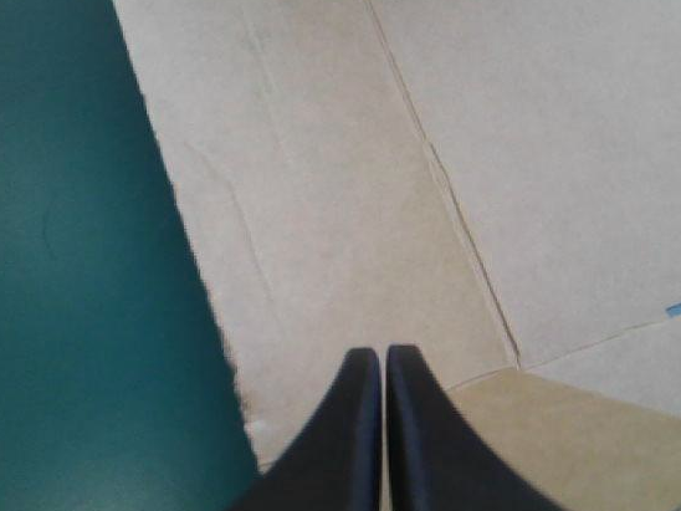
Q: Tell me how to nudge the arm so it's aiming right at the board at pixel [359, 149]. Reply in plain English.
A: Move 0.007 m left and 0.022 m up.
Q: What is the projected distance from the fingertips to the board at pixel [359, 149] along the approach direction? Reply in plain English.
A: 0.111 m ahead.
